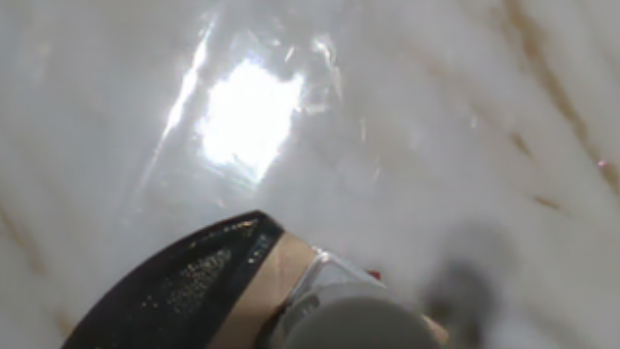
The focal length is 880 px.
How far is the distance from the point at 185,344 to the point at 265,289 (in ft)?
0.118

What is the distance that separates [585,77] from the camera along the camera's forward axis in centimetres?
36.1

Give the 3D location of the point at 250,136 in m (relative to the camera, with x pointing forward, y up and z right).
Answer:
(0.346, 0.015, -0.023)

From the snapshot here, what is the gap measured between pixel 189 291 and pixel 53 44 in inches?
4.33

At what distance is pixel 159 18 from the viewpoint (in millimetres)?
344

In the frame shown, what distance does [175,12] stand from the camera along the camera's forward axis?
1.133 ft

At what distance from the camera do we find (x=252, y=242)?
320 millimetres

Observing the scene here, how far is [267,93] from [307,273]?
7.6 cm

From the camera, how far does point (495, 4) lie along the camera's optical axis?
1.177 ft

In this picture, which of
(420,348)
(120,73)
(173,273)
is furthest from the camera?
(120,73)

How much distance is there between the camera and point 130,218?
0.339 m

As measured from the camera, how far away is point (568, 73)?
1.183 feet

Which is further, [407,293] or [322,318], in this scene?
[407,293]

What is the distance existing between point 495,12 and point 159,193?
0.150m

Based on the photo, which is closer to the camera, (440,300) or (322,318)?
(322,318)

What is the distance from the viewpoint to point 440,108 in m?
0.355

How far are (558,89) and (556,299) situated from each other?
83mm

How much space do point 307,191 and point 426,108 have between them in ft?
0.188

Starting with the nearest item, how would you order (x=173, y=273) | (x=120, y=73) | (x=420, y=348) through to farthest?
(x=420, y=348), (x=173, y=273), (x=120, y=73)

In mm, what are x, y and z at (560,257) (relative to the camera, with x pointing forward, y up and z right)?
(357, -33, 98)

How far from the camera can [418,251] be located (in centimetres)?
35.2

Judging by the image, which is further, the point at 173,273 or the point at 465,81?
the point at 465,81

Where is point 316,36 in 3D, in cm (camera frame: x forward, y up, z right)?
(35.1, 5.4, 0.3)
